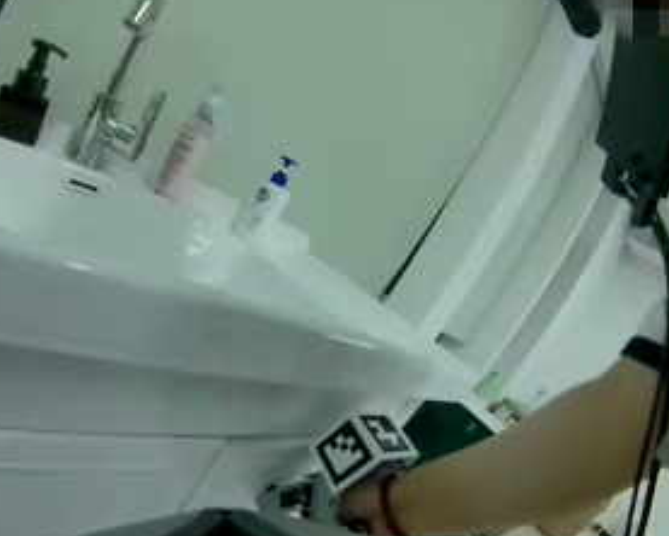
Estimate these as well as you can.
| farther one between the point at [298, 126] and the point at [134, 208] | The point at [298, 126]. |
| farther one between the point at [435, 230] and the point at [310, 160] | The point at [435, 230]. |
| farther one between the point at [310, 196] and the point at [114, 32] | The point at [310, 196]. |
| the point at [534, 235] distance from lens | 227 centimeters. |
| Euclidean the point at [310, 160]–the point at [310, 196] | 11 centimeters. |
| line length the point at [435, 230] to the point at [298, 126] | 83 centimeters. |
